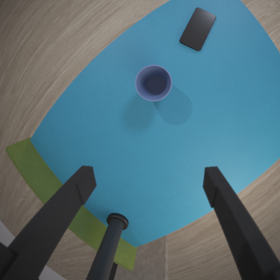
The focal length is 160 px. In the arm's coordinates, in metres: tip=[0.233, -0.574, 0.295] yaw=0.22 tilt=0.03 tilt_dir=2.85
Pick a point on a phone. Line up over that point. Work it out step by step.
Phone: pixel (197, 29)
Where the gripper would land: (162, 113)
Offset right in the image ≈ 0.104 m
Offset up in the image ≈ 0.254 m
Image right, in the arm's axes = (cos(yaw), sin(yaw)) = (cos(0.22), sin(0.22)) = (0.976, 0.218)
Image up, in the arm's axes = (-sin(yaw), cos(yaw)) = (-0.218, 0.976)
Move = offset right × image right + offset up × image up = 0.104 × (0.976, 0.218) + 0.254 × (-0.218, 0.976) = (0.046, 0.271) m
Target = tip + move = (0.233, -0.574) + (0.046, 0.271) = (0.279, -0.303) m
Length of the move = √(0.046² + 0.271²) = 0.275 m
Lined up before moving (within 0.02 m)? 0.275 ≥ 0.02, so no
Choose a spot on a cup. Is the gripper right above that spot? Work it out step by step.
Cup: pixel (153, 82)
Where the gripper would land: (162, 113)
Offset right in the image ≈ -0.024 m
Offset up in the image ≈ 0.088 m
Image right, in the arm's axes = (cos(yaw), sin(yaw)) = (cos(0.22), sin(0.22)) = (0.976, 0.218)
Image up, in the arm's axes = (-sin(yaw), cos(yaw)) = (-0.218, 0.976)
Move = offset right × image right + offset up × image up = -0.024 × (0.976, 0.218) + 0.088 × (-0.218, 0.976) = (-0.043, 0.081) m
Target = tip + move = (0.233, -0.574) + (-0.043, 0.081) = (0.190, -0.493) m
Length of the move = √((-0.043)² + 0.081²) = 0.092 m
Lined up (within 0.02 m)? 0.092 ≥ 0.02, so no
